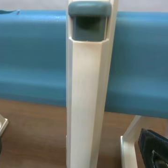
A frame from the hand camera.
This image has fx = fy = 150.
Should the arm shift up or down, in the image from its camera, to be aimed at the cream pipette near (88, 93)? Reply in plain English.
=> I'd say up.
The cream pipette near (88, 93) sideways from the fingers: how far? Round it. Reply in plain English.
=> It comes to 0.01 metres right.
